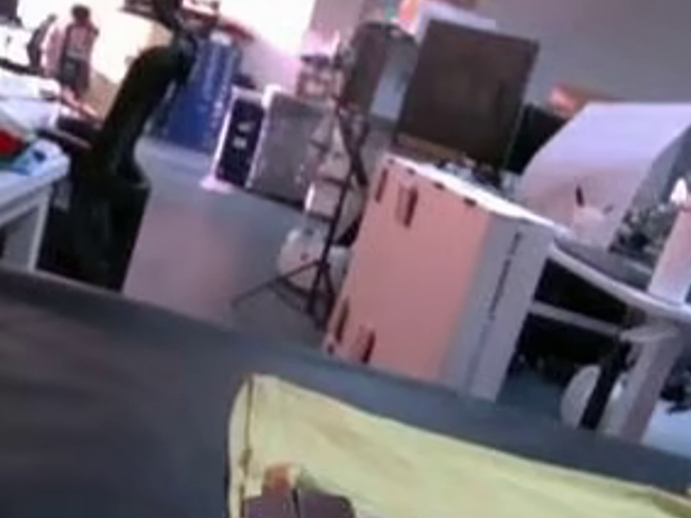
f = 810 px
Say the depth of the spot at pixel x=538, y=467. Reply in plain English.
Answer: 0.53 m from the camera.
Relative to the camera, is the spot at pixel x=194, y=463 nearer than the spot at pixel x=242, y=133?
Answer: Yes.
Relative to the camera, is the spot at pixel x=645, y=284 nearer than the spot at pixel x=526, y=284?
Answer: No.
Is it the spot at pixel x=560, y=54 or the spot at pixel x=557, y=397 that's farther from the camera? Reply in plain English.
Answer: Probably the spot at pixel x=560, y=54.
